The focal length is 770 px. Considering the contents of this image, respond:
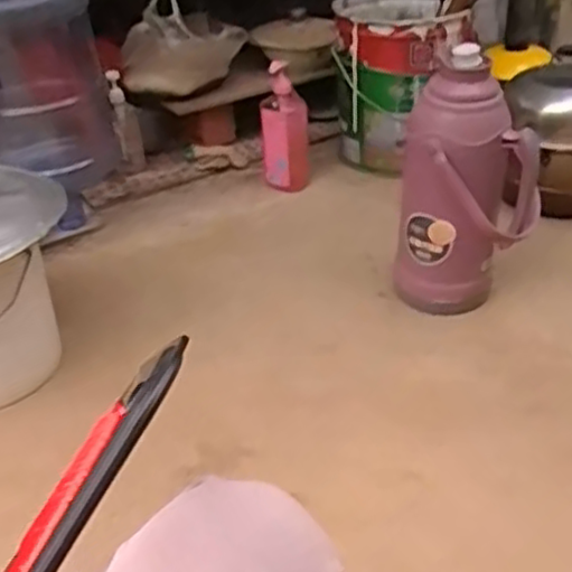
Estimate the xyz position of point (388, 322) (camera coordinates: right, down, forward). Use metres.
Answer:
(0.167, 0.060, 1.241)

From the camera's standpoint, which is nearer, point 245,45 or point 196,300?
point 196,300

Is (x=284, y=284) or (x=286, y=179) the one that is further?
(x=286, y=179)

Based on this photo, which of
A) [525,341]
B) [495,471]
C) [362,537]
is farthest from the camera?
[525,341]

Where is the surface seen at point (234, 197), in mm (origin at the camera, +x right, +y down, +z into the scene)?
(-111, -191, 1675)

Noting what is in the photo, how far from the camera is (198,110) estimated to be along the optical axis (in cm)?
177.4

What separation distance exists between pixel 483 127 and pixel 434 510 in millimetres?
538

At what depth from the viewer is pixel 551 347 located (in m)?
1.203

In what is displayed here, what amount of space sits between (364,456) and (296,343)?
8.57 inches

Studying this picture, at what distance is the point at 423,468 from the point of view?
0.984m

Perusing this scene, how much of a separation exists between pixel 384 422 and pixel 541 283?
0.468 meters

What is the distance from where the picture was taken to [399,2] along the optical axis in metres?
1.724

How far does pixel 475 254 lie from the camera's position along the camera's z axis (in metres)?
1.201

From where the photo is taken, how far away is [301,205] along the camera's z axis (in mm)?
1609

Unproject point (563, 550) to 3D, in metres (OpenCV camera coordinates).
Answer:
(0.325, 0.309, 0.881)

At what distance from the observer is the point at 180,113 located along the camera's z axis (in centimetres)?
174.8

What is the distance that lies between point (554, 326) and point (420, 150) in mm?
386

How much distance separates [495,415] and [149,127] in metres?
1.037

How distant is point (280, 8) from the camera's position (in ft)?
6.105

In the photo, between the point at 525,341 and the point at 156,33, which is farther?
the point at 156,33

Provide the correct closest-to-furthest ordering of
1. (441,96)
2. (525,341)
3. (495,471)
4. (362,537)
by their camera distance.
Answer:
(362,537) → (495,471) → (441,96) → (525,341)

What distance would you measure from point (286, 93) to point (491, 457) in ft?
2.838

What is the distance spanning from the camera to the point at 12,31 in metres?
1.284
